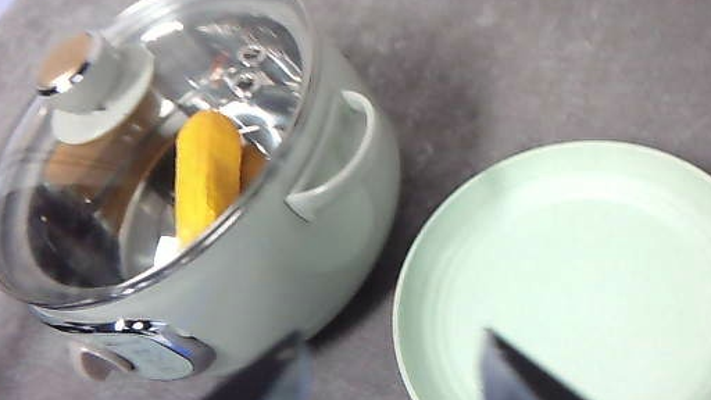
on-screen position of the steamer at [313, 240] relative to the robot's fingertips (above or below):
Above.
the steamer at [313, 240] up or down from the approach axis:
Down.
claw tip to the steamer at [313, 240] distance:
8.6 inches.
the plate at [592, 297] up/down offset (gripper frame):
Down: 3.7 inches.
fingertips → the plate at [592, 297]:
9.6 inches.
